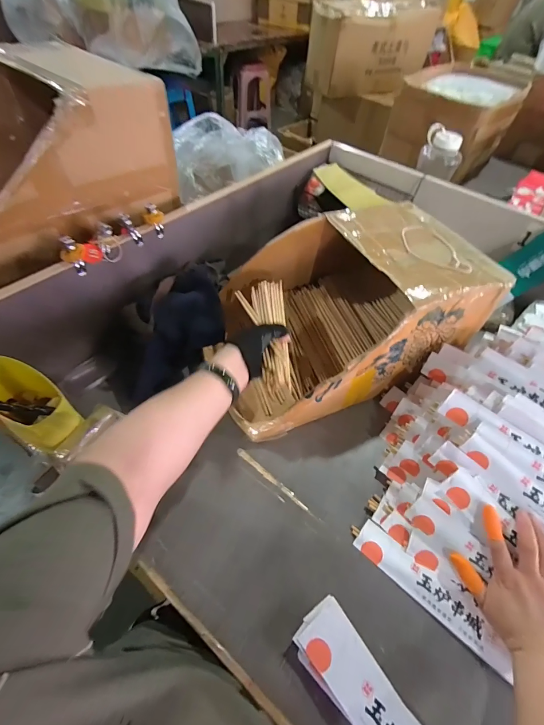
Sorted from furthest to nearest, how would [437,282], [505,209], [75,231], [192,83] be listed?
[192,83] > [505,209] > [75,231] > [437,282]

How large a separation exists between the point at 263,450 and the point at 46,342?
0.401 metres

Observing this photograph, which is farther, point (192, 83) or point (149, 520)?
point (192, 83)

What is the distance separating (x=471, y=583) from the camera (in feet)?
1.406

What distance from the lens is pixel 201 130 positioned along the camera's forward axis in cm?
94.7

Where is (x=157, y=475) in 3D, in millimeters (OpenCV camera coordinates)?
(-122, 120, 347)

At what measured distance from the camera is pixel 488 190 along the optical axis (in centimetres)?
124.3

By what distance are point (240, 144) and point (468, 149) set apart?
2.505ft

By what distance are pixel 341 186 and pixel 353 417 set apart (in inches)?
23.44

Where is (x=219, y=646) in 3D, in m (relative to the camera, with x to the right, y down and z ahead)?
(-0.064, 0.350, 0.401)

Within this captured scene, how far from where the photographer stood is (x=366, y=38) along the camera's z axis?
155.2 cm

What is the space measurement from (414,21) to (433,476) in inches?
86.46

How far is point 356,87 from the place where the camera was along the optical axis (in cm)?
169.3

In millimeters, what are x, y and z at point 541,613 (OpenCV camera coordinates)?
(311, 290, 376)

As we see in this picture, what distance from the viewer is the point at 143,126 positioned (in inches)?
21.83

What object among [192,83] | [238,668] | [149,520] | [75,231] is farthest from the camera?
[192,83]

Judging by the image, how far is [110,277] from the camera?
571mm

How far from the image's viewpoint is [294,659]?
396 mm

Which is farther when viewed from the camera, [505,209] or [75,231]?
[505,209]

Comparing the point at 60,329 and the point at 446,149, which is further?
the point at 446,149

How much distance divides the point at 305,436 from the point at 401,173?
0.707m

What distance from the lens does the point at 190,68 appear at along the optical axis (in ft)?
6.673

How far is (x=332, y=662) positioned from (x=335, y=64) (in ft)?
7.195
